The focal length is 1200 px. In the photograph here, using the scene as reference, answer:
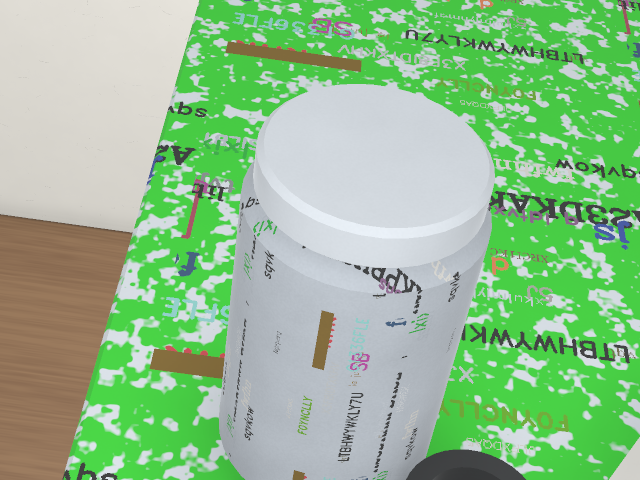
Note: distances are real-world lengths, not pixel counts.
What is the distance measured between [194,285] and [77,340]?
1175 millimetres

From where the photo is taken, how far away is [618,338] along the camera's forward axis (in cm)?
48.9

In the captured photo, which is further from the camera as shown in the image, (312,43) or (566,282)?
(312,43)

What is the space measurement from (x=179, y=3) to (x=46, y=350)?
0.490 metres

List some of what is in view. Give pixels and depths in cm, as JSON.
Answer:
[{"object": "jar", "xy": [351, 283], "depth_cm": 33.1}]

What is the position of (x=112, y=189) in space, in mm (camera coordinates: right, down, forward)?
(-298, -72, 1725)

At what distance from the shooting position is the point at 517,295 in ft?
1.641

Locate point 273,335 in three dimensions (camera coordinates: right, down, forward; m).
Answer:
(-0.014, 0.028, 0.356)

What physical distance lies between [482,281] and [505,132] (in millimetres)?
108

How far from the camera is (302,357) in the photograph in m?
0.355

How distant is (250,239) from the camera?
34.7 centimetres

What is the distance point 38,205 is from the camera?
5.763ft

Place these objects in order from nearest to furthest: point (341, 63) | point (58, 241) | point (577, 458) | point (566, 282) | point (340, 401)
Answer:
point (340, 401)
point (577, 458)
point (566, 282)
point (341, 63)
point (58, 241)

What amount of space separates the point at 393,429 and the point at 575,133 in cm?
26.0

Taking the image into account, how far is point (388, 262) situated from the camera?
0.328 metres

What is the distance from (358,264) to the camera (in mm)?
329

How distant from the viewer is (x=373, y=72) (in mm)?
607

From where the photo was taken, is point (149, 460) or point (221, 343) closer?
point (149, 460)
